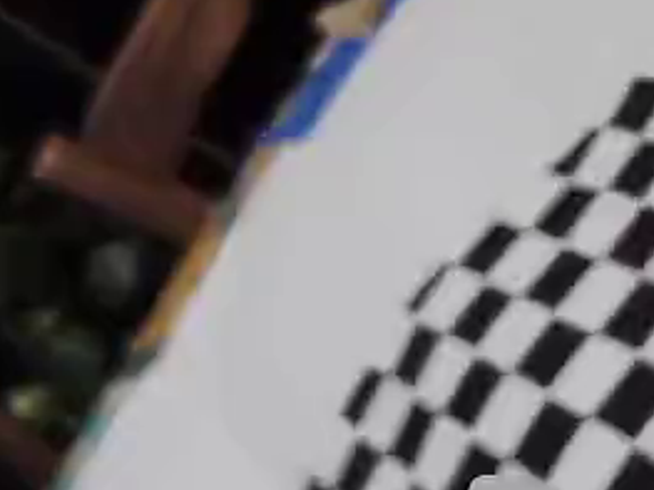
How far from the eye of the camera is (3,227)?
1.015m

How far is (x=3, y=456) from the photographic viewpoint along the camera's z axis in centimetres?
84.9

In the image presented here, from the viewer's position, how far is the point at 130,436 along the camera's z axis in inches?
22.95

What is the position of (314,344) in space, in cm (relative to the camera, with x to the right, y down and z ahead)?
(-0.4, 3.4, 47.6)

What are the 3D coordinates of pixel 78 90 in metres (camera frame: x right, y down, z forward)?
(-0.201, -0.125, 1.085)

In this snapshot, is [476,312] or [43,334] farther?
[43,334]

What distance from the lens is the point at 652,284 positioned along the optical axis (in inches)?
13.11

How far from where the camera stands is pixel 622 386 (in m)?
0.318

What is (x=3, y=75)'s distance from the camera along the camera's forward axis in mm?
1074

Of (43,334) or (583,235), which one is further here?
(43,334)

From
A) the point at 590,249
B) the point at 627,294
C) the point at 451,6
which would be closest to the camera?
the point at 627,294

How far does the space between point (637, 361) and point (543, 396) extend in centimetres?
3.2

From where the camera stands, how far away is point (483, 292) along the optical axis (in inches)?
15.59

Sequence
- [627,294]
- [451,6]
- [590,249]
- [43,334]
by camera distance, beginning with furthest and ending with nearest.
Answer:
[43,334] → [451,6] → [590,249] → [627,294]

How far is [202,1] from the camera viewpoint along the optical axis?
2.272 feet

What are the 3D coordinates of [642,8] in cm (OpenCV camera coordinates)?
(9.8, -7.4, 41.4)

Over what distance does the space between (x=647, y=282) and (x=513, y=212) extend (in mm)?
81

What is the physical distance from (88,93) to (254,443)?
0.659 meters

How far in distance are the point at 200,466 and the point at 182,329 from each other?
104 millimetres

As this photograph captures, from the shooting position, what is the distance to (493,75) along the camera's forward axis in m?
0.477

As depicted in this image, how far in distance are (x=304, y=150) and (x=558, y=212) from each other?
22.2 cm

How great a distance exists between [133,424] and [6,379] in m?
0.467
